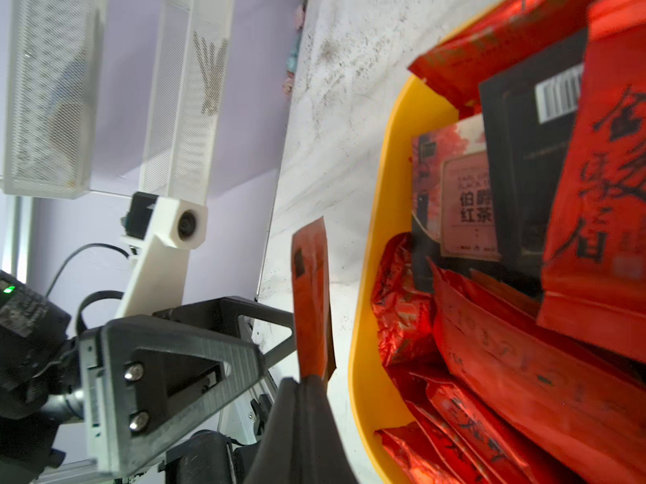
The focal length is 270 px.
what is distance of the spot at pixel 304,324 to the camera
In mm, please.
Approx. 86 millimetres.

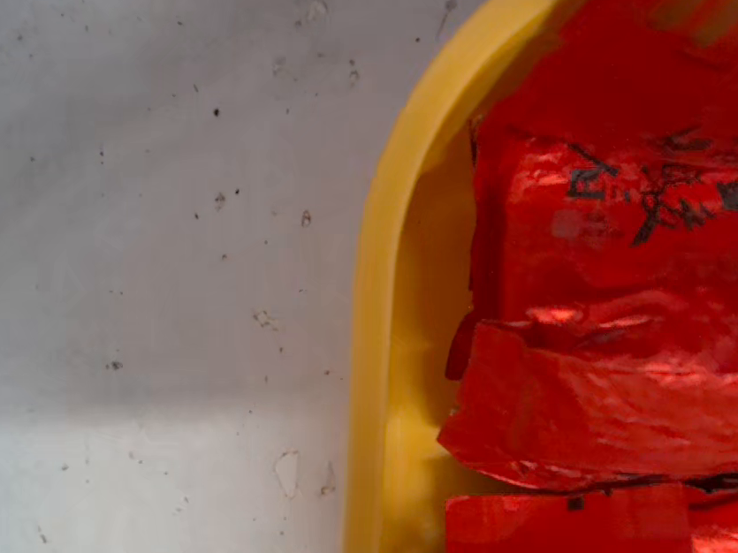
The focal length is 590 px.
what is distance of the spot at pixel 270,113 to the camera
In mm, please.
Approx. 151 millimetres.

